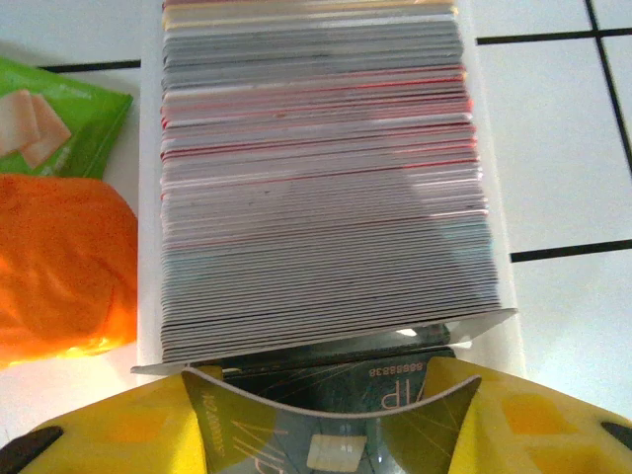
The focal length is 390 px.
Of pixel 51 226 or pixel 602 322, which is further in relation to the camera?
pixel 602 322

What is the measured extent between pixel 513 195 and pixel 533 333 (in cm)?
5.7

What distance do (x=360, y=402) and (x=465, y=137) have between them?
7.5cm

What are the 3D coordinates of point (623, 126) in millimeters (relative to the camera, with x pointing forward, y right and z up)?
(174, 139, 51)

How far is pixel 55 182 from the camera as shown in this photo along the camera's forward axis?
107mm

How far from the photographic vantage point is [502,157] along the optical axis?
0.551 feet

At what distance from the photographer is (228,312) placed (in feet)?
0.310

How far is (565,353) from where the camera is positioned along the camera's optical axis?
15.4 centimetres

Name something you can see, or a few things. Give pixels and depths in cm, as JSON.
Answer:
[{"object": "green packet", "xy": [59, 118], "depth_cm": 14.5}, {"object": "white tray", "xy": [149, 148], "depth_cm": 11.6}, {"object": "credit cards", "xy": [316, 178], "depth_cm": 10.2}, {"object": "orange packet", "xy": [59, 267], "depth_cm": 9.5}]

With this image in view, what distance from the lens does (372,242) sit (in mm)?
100

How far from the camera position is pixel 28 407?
13.9 cm

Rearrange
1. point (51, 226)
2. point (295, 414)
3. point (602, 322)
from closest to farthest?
point (295, 414) < point (51, 226) < point (602, 322)

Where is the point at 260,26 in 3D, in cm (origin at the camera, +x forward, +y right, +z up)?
(10.9, -1.6, 6.0)

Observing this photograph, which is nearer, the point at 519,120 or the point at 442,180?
the point at 442,180

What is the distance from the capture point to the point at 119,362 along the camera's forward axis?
144 mm

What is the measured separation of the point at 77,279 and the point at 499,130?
0.168 metres

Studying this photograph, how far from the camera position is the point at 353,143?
0.341 feet
